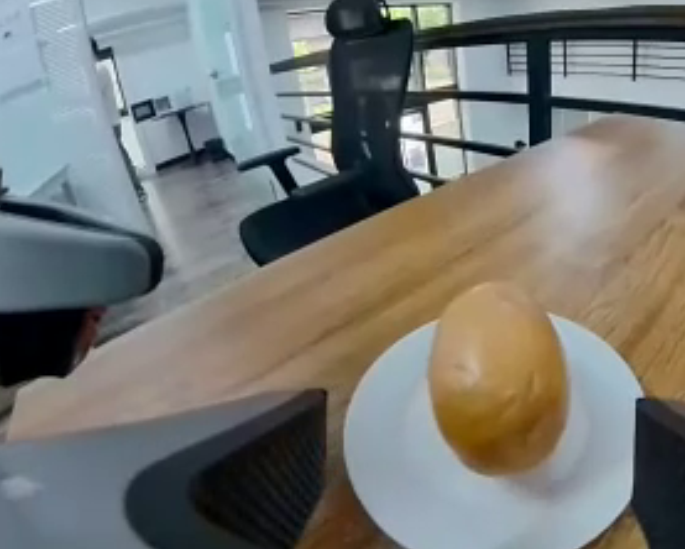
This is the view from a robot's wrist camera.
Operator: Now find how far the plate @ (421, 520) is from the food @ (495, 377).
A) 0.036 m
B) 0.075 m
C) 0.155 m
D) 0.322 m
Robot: B) 0.075 m
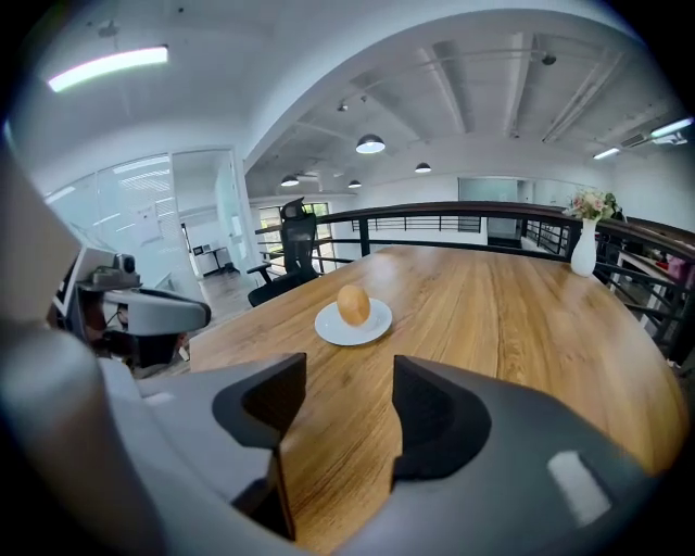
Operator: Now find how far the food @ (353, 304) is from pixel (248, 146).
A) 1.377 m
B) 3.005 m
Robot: B) 3.005 m
